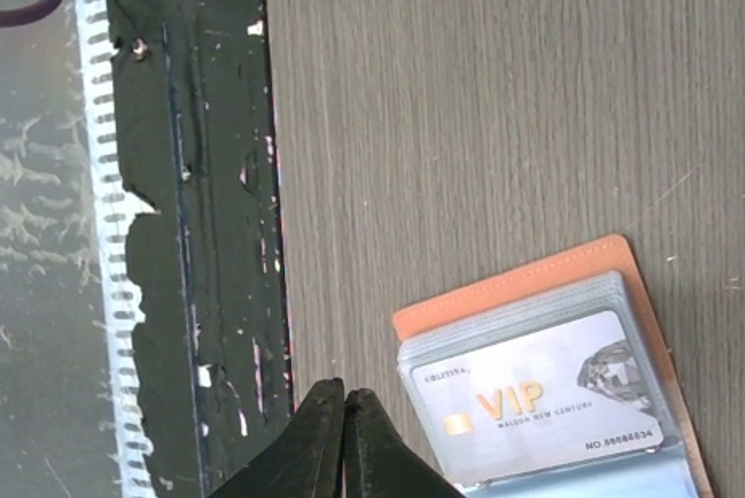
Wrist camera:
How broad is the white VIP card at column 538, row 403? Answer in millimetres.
Somewhere near 53 millimetres.
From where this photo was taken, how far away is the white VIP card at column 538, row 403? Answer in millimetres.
Its depth is about 269 millimetres.
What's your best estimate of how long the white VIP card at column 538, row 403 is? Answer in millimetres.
Best guess, 89 millimetres.
